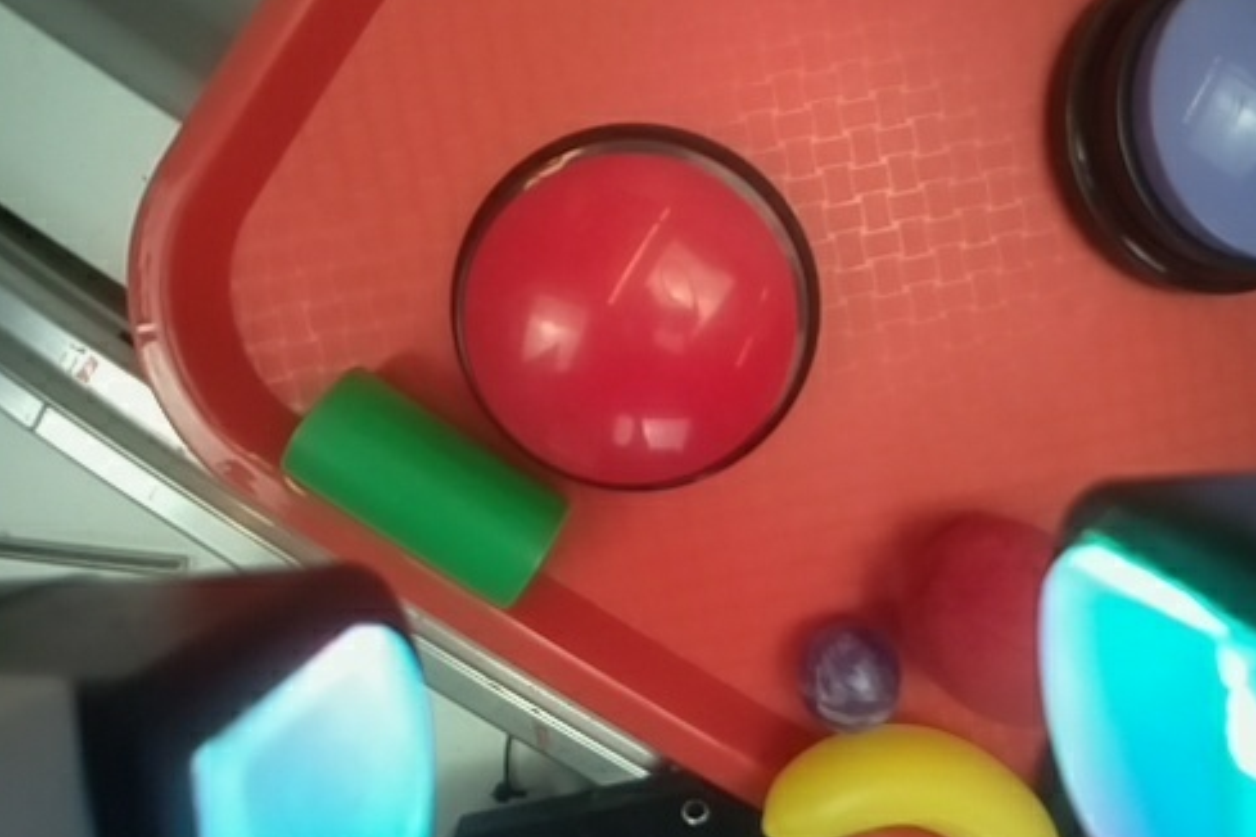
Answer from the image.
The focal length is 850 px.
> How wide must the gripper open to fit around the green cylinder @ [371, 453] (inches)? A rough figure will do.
1 inch
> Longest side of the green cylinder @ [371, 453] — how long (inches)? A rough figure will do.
2 inches
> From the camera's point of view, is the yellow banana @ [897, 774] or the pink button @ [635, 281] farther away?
the yellow banana
